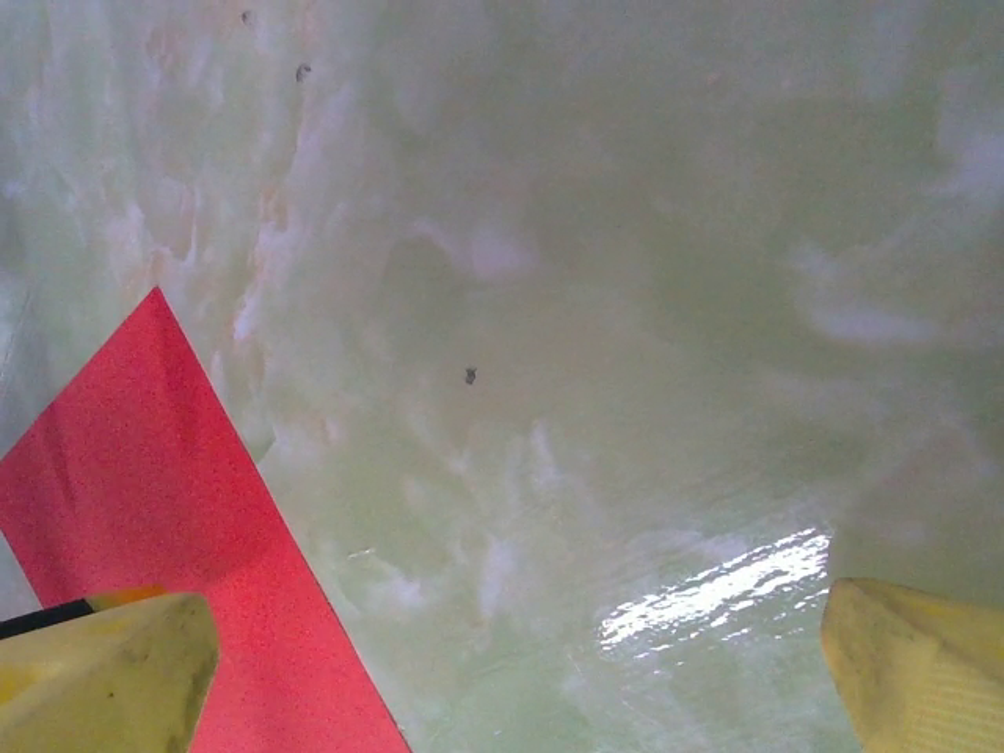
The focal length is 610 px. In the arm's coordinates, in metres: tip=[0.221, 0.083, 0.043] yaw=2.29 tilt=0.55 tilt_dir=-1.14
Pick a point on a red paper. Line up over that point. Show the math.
Red paper: at (130, 487)
Where the gripper would land: (600, 521)
Error right in the picture ≈ -0.170 m
Error up in the picture ≈ -0.030 m (measured in the arm's xy plane; from this camera angle, the point appears above the landing spot)
Picture right, in the arm's axes = (cos(yaw), sin(yaw)) = (cos(2.29), sin(2.29)) = (-0.659, 0.752)
Picture up, in the arm's axes = (-sin(yaw), cos(yaw)) = (-0.752, -0.659)
Move = error right · picture right + error up · picture up = -0.170 · (-0.659, 0.752) + (-0.030) · (-0.752, -0.659) = (0.135, -0.108) m
New position = tip + move = (0.221, 0.083) + (0.135, -0.108) = (0.356, -0.025) m
Distance to move = √(0.135² + (-0.108)²) = 0.173 m
Lined up to begin with (within 0.02 m)? 0.173 ≥ 0.02, so no
